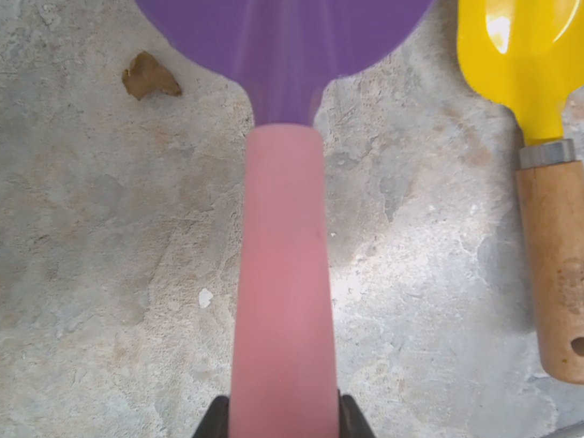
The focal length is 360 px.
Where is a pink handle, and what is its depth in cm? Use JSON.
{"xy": [285, 433], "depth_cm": 6.2}
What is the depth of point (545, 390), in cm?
17.1
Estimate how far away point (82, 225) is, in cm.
16.8
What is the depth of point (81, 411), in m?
0.187
